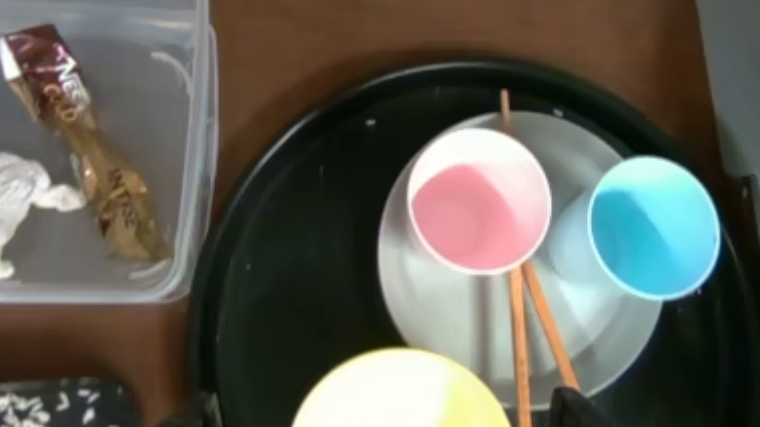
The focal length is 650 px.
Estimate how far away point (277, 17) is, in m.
0.45
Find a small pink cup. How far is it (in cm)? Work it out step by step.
Position in the image: (476, 183)
Edges: (479, 129), (479, 273)
Size in the image = 273 − 129 = 144 px
Physical size ≈ 7.7 cm
Depth = focal length × physical size ÷ size in the image = 650 × 7.7 ÷ 144 = 34.8 cm
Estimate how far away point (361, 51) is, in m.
0.45
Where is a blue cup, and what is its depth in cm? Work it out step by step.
Position in the image: (636, 229)
Edges: (623, 289), (652, 158)
Size in the image = √((652 − 623)² + (289 − 158)²) = 134 px
Physical size ≈ 7.5 cm
Depth = focal length × physical size ÷ size in the image = 650 × 7.5 ÷ 134 = 36.4 cm
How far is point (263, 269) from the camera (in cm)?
40.7
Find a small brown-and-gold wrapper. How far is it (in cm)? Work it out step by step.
Position in the image: (39, 63)
Edges: (19, 32), (156, 259)
Size in the image = √((156 − 19)² + (259 − 32)²) = 265 px
Physical size ≈ 15.2 cm
Depth = focal length × physical size ÷ size in the image = 650 × 15.2 ÷ 265 = 37.3 cm
